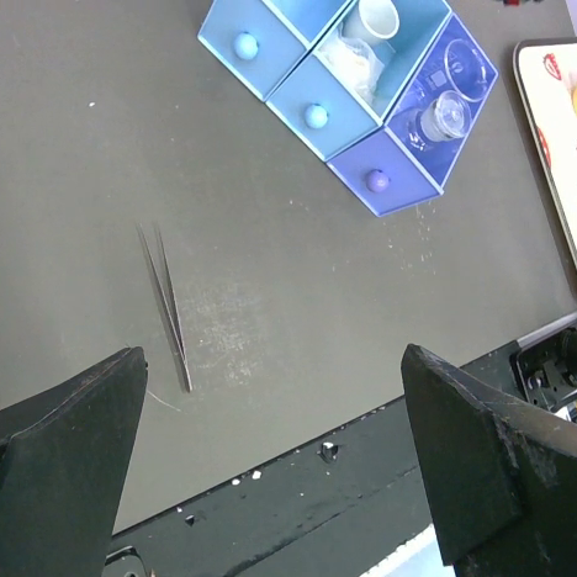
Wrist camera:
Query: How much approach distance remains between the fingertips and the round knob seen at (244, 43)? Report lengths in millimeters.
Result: 288
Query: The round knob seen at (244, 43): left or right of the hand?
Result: left
